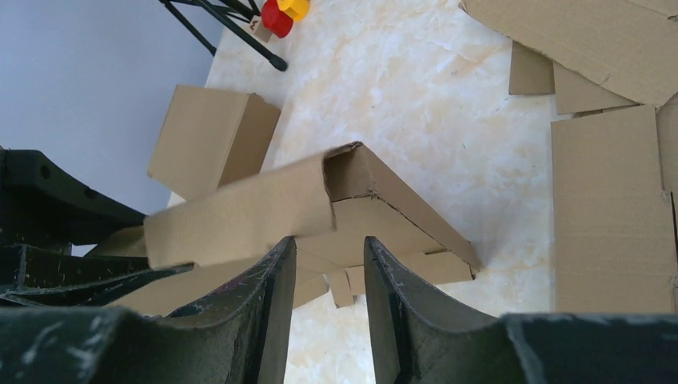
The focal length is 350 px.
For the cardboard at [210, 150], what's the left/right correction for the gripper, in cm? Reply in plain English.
Measured sideways from the fingers, the position of the cardboard at [210, 150] is 18.9 cm to the left.
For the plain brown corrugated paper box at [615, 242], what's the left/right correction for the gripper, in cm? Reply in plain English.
Measured sideways from the fingers, the position of the plain brown corrugated paper box at [615, 242] is 18.4 cm to the right.
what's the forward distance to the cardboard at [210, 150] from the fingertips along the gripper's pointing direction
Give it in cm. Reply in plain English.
In the gripper's forward direction, the gap from the tips to the cardboard at [210, 150] measures 30.7 cm.
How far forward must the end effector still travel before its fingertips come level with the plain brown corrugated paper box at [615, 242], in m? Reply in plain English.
Only counting the approach direction, the plain brown corrugated paper box at [615, 242] is forward of the fingertip plane by 0.039 m.
